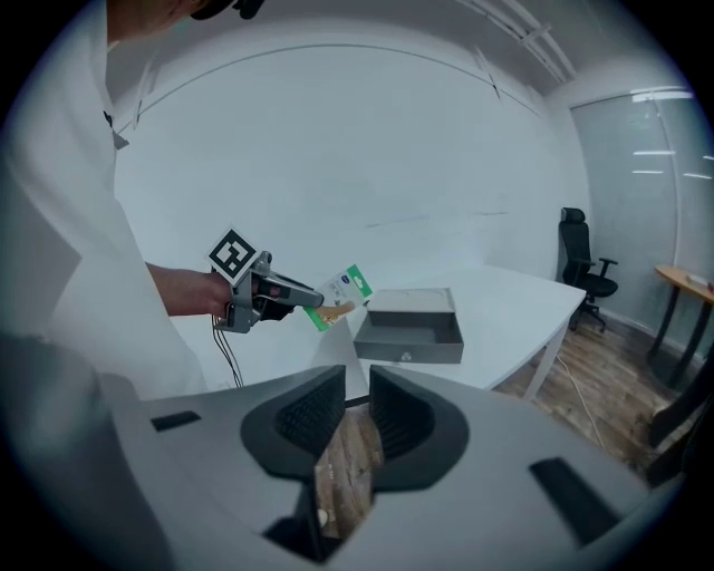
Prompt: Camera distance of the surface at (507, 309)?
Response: approximately 40 centimetres

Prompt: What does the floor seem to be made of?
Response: It seems to be made of wood or wood-look planks.

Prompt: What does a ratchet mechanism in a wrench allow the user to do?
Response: It lets the user turn a fastener in one direction while swinging the handle back freely without removing the wrench.

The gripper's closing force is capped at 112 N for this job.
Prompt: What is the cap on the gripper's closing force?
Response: 112 N

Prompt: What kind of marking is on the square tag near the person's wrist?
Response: A black and white blocky marker pattern

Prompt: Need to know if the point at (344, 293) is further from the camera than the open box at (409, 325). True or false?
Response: false

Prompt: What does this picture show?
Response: A person in white uses a hand-held gripper to hold a green and white package near an open grey box on a white table, seen past the jaws of another gripper.

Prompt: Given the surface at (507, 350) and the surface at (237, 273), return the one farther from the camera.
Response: the surface at (507, 350)

